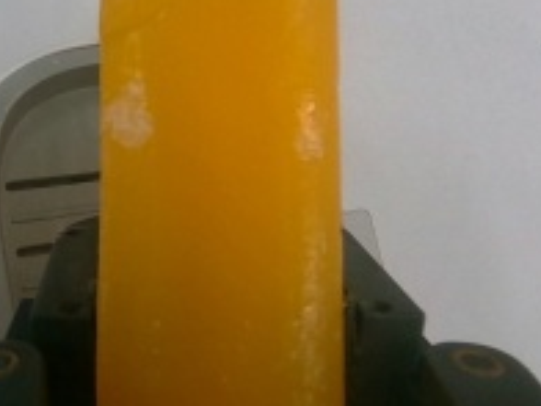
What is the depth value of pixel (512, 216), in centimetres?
21.6 cm
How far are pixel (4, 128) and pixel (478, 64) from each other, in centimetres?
16.0 cm
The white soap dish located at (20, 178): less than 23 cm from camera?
yes
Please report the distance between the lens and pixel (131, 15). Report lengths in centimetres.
6.9 cm
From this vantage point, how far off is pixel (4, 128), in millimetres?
131 mm
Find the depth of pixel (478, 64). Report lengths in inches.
8.7 in
